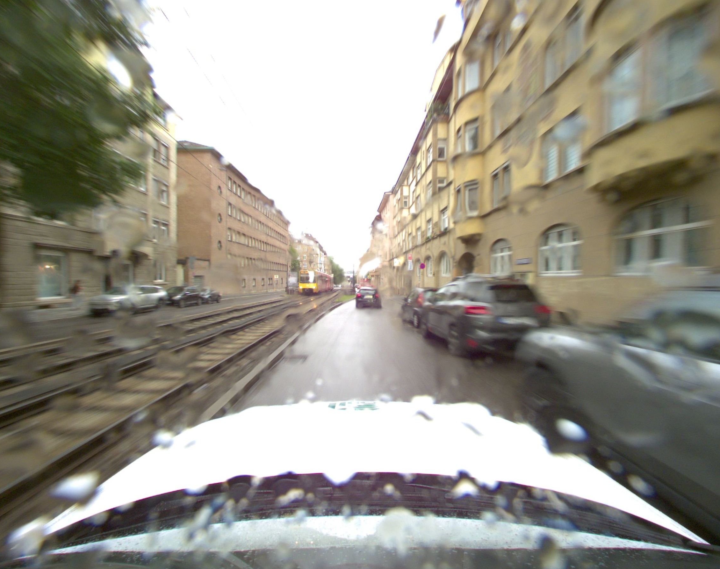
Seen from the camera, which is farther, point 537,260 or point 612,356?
point 537,260

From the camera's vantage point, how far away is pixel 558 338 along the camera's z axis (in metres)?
2.99

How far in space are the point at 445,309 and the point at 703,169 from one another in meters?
5.39

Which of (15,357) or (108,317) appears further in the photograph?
(108,317)

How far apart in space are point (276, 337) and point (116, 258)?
19027mm

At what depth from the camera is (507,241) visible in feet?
45.9

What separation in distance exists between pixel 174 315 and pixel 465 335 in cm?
1493

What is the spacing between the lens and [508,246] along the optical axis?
1421 cm

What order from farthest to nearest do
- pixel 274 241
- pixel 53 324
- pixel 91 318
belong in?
pixel 274 241, pixel 91 318, pixel 53 324

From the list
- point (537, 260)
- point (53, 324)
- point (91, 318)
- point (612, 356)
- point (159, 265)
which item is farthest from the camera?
point (159, 265)

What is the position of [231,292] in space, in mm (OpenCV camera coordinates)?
(-17274, 1050, 40862)

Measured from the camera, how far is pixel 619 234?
26.9ft

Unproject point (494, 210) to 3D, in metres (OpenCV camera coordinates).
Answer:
(6.37, -3.44, 14.85)

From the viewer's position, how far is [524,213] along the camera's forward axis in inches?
487

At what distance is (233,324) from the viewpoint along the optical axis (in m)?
12.2

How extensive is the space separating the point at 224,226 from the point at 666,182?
3994cm

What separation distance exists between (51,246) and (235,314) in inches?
403

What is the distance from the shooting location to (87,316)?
15120 millimetres

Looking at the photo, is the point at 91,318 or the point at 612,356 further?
the point at 91,318

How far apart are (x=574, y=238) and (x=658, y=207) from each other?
2875mm

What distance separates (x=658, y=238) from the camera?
754cm

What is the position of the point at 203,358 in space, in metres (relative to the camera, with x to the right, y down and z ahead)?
(-3.53, 1.65, 6.86)

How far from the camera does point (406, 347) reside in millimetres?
7635
